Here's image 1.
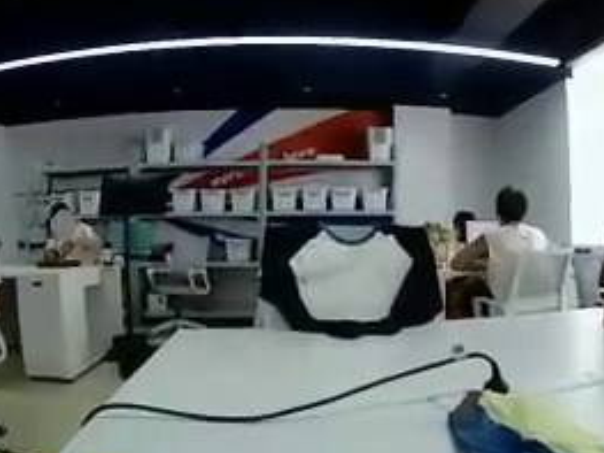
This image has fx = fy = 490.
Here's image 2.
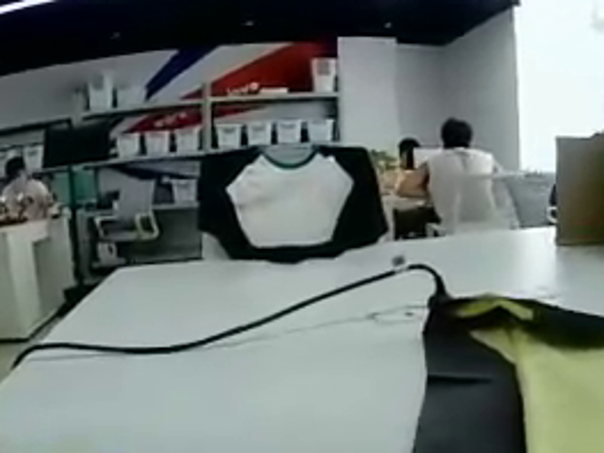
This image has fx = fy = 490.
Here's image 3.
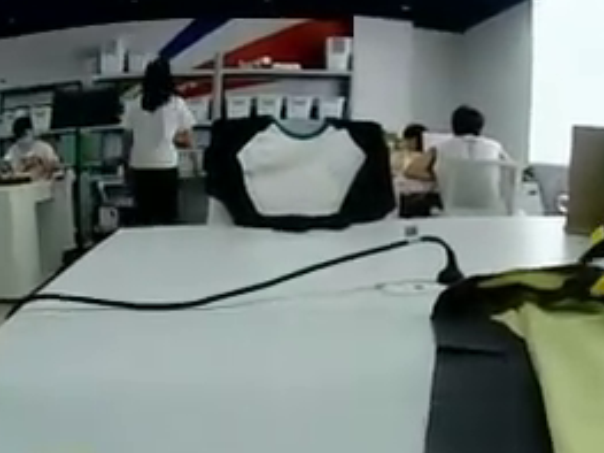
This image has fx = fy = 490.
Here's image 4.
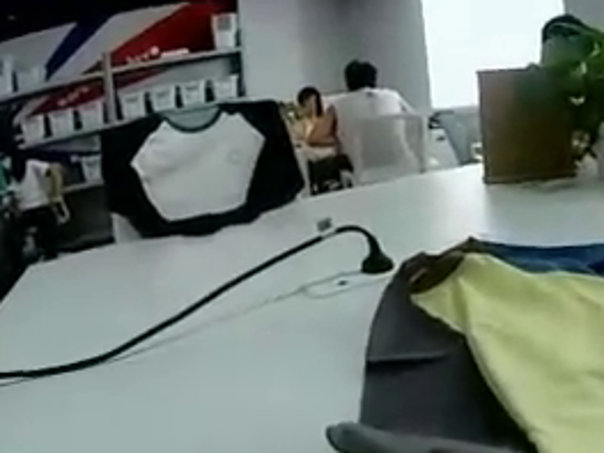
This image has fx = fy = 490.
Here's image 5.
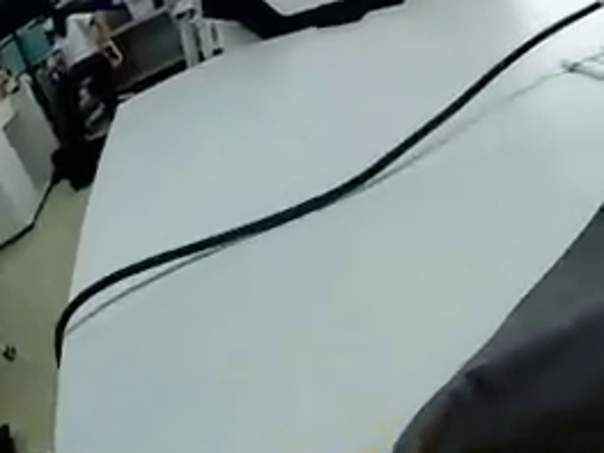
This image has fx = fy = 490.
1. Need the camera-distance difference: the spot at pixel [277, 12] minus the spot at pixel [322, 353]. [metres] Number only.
0.62
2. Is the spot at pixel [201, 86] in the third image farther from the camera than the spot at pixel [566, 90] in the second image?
yep
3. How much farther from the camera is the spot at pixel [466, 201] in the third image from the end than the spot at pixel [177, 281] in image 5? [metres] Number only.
2.49
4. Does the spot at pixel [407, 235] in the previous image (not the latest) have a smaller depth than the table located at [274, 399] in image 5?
nope
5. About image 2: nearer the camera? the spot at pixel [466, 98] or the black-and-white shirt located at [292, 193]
black-and-white shirt located at [292, 193]
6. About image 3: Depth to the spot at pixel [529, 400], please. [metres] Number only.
0.28
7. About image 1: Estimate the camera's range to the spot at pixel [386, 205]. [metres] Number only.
5.22
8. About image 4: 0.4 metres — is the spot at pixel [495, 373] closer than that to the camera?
yep
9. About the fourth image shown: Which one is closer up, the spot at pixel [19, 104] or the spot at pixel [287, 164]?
spot at pixel [287, 164]
